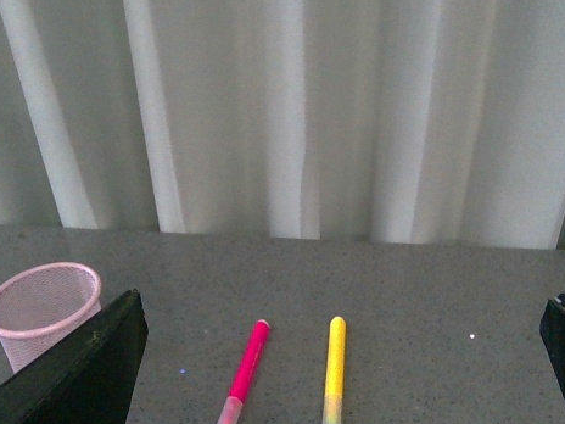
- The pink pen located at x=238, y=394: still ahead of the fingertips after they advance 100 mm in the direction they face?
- Yes
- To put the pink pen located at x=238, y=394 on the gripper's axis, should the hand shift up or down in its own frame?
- Down
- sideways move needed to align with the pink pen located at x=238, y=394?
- Left: 5.9 cm
